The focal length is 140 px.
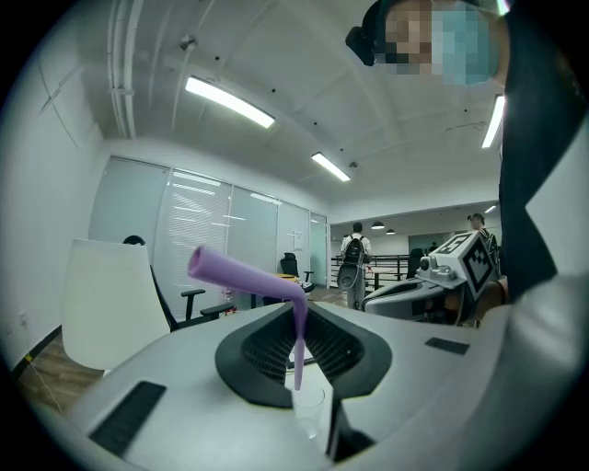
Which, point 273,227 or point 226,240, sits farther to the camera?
point 273,227

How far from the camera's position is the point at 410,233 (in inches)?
232.62

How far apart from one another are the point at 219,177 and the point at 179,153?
0.811 meters

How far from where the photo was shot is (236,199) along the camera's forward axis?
7.878 feet

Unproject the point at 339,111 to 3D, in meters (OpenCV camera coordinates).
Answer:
(0.838, -2.376, 2.088)

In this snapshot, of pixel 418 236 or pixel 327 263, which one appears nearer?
pixel 327 263

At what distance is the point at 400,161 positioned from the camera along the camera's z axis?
3.014 metres

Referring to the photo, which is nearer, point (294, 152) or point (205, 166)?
point (205, 166)

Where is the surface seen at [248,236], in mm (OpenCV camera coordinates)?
(-870, 37, 2516)

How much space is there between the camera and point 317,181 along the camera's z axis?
167.59 inches

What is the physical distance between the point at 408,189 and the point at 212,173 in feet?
14.543

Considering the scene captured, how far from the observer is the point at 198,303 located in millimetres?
1778

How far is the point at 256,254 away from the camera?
2.582 m

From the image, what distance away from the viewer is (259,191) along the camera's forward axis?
275.1 cm

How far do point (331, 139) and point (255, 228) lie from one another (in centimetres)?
267.9

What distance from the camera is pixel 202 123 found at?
1.911m

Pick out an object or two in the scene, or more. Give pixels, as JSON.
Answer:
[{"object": "cup", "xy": [308, 415]}, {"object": "straw", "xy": [244, 273]}]

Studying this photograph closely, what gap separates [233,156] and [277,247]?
6.831 ft
